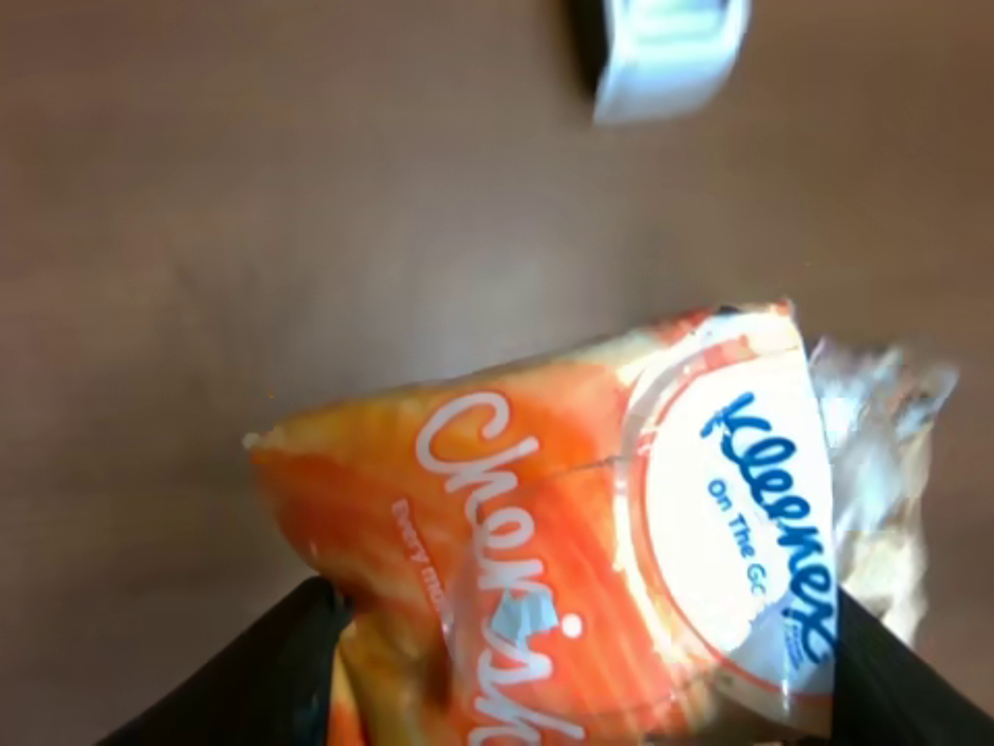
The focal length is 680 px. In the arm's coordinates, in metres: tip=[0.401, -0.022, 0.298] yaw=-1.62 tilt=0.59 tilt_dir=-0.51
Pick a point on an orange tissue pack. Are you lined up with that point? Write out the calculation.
Orange tissue pack: at (599, 517)
Going straight down, the gripper lands at: (533, 612)
Gap right in the image ≈ -0.001 m
Gap up in the image ≈ 0.017 m
Image right, in the arm's axes = (cos(yaw), sin(yaw)) = (cos(-1.62), sin(-1.62)) = (-0.049, -0.999)
Image up, in the arm's axes = (-sin(yaw), cos(yaw)) = (0.999, -0.049)
Move = gap right × image right + gap up × image up = -0.001 × (-0.049, -0.999) + 0.017 × (0.999, -0.049) = (0.017, 0.000) m
Target = tip + move = (0.401, -0.022) + (0.017, 0.000) = (0.418, -0.022) m
Length of the move = √(0.017² + 0.000²) = 0.017 m
Lined up (within 0.02 m)? 0.017 < 0.02, so yes
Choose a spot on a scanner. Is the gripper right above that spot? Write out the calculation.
Scanner: at (669, 50)
Going straight down, the gripper lands at: (533, 612)
Gap right in the image ≈ 0.149 m
Gap up in the image ≈ 0.240 m
Image right, in the arm's axes = (cos(yaw), sin(yaw)) = (cos(-1.62), sin(-1.62)) = (-0.049, -0.999)
Image up, in the arm's axes = (-sin(yaw), cos(yaw)) = (0.999, -0.049)
Move = gap right × image right + gap up × image up = 0.149 × (-0.049, -0.999) + 0.240 × (0.999, -0.049) = (0.232, -0.161) m
Target = tip + move = (0.401, -0.022) + (0.232, -0.161) = (0.633, -0.183) m
Length of the move = √(0.232² + (-0.161)²) = 0.282 m
Lined up (within 0.02 m)? 0.282 ≥ 0.02, so no
